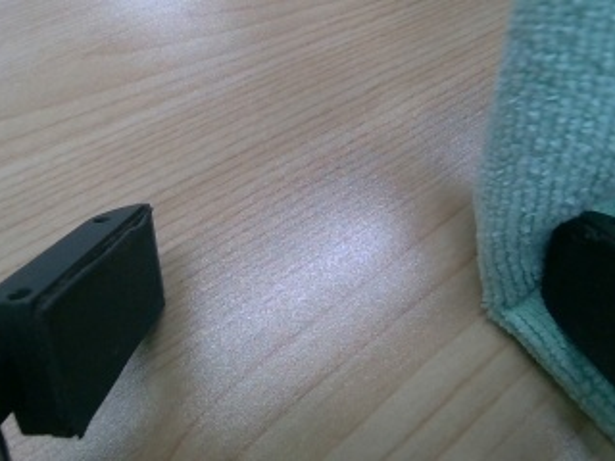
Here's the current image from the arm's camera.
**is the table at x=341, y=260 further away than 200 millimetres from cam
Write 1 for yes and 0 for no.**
0

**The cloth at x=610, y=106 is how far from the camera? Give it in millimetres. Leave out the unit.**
65

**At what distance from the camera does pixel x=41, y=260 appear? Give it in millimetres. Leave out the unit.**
66

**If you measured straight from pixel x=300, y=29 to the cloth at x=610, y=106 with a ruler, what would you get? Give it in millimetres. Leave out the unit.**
97

